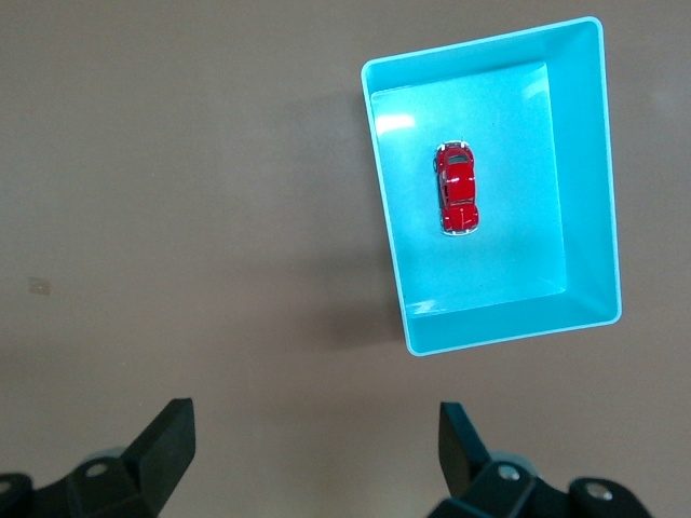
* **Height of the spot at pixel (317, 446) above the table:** 0.0 centimetres
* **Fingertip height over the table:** 39.4 centimetres
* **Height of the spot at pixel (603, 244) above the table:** 7.6 centimetres
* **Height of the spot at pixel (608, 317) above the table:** 8.7 centimetres
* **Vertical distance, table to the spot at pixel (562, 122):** 1.9 centimetres
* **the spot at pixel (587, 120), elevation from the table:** 6.7 centimetres
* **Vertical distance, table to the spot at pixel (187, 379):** 0.0 centimetres
